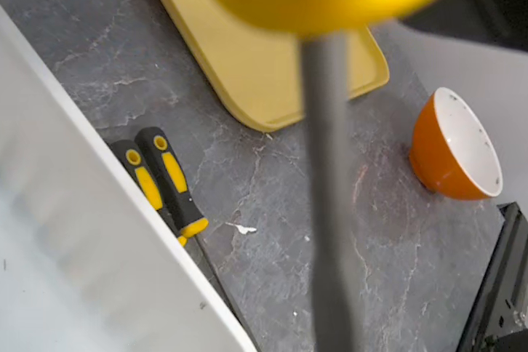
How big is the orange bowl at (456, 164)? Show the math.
Actual size ≈ 10.0 cm
Opposite edges: (424, 107), (477, 199)
Size in pixels = √((477 − 424)² + (199 − 107)²) = 106 px
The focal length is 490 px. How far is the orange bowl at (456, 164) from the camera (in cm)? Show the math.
Distance = focal length × actual size / size in pixels = 490 × 10.0 / 106 = 46.2 cm
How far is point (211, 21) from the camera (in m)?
0.367
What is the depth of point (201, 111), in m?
0.325
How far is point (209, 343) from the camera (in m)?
0.189
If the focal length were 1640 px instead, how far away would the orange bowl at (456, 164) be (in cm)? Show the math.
Distance = focal length × actual size / size in pixels = 1640 × 10.0 / 106 = 154.7 cm
